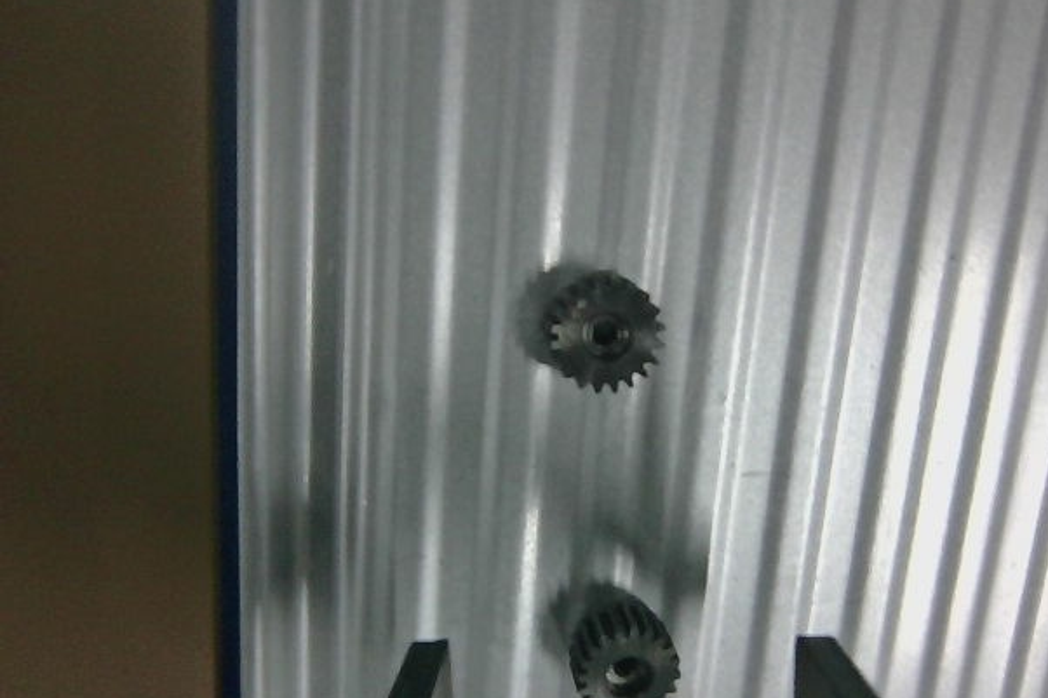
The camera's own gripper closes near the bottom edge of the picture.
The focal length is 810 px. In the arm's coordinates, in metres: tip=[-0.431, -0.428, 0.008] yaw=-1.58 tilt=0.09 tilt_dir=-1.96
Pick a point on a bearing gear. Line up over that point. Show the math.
Bearing gear: pixel (624, 662)
Where the gripper would land: (617, 666)
Gap right in the image ≈ 0.002 m
Gap up in the image ≈ -0.002 m
Image right, in the arm's axes = (cos(yaw), sin(yaw)) = (cos(-1.58), sin(-1.58)) = (-0.009, -1.000)
Image up, in the arm's axes = (-sin(yaw), cos(yaw)) = (1.000, -0.009)
Move = gap right × image right + gap up × image up = 0.002 × (-0.009, -1.000) + (-0.002) × (1.000, -0.009) = (-0.002, -0.002) m
Goal = tip + move = (-0.431, -0.428) + (-0.002, -0.002) = (-0.433, -0.430) m
Length of the move = √((-0.002)² + (-0.002)²) = 0.003 m
Lined up before moving (within 0.02 m)? 0.003 < 0.02, so yes
